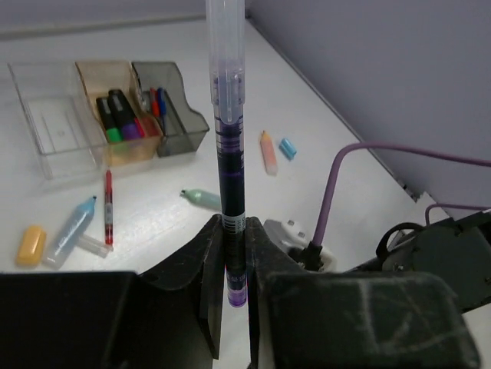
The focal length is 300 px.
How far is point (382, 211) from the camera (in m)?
0.678
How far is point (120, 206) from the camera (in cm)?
43.4
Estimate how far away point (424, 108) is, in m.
0.701
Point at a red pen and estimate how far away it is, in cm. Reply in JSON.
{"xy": [108, 204], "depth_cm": 42.2}
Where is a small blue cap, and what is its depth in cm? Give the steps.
Position in the image: (287, 147)
Opposite edges: (281, 142), (294, 156)
Apparent span = sqrt((294 - 281)**2 + (156 - 142)**2) = 19 px
Real span ~ 4.0 cm
Depth = focal length * real span / apparent span = 300 * 4.0 / 19 = 63.2 cm
